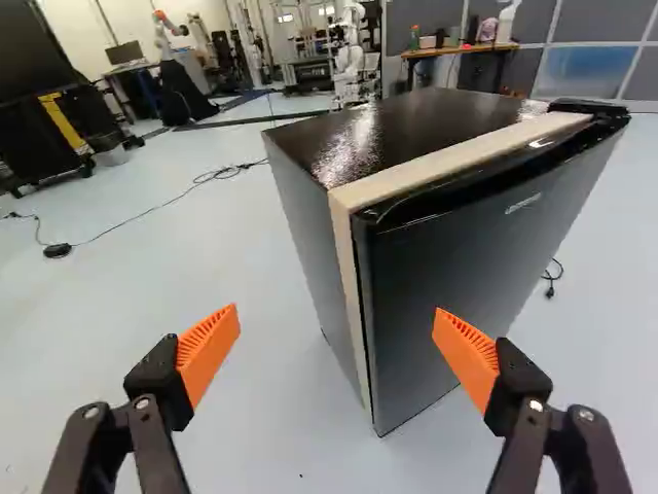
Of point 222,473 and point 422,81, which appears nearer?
point 222,473

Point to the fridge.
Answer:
(309, 197)

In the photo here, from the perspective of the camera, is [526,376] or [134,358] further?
[134,358]

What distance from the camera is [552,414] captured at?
0.103m

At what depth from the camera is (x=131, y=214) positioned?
80.95 inches

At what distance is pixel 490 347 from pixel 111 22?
6.852 metres

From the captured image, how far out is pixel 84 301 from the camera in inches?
52.26

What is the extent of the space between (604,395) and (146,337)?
177.1 centimetres

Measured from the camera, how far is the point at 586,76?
248.8cm

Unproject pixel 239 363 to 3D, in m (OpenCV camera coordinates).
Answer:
(-0.401, 0.412, 0.962)

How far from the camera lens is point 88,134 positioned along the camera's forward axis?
304.7 cm

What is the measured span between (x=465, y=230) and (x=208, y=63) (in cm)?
829.2

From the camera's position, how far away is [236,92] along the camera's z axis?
654.2 centimetres

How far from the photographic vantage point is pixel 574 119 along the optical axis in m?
0.355

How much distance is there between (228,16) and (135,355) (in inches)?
316.97

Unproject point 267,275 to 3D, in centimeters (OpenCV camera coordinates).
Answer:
(-39.2, 8.6, 131.8)

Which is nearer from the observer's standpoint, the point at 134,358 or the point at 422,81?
the point at 134,358

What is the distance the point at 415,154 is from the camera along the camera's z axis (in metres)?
0.324
